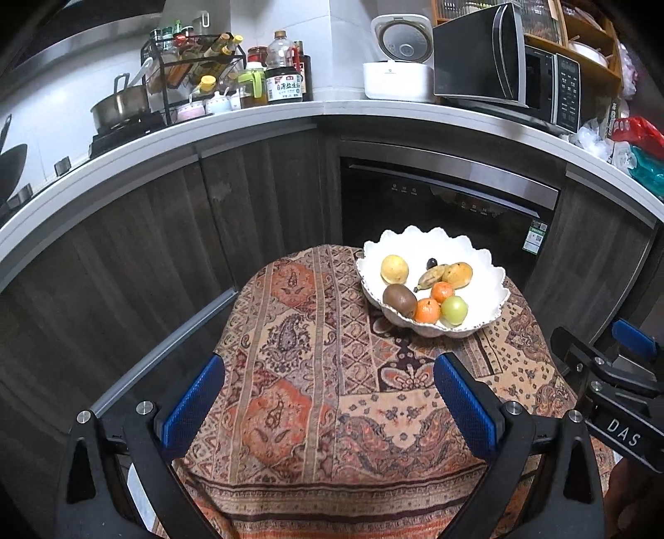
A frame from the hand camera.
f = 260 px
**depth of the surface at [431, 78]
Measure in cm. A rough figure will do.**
about 57 cm

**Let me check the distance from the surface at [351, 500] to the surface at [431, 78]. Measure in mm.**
about 1011 mm

